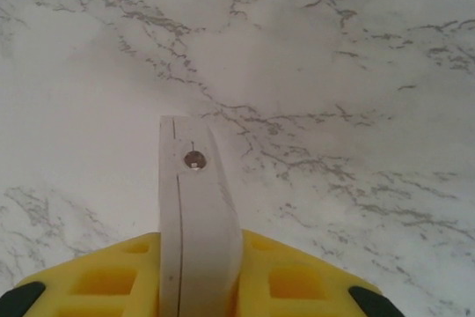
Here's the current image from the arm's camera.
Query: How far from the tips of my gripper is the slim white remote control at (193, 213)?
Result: 33 mm
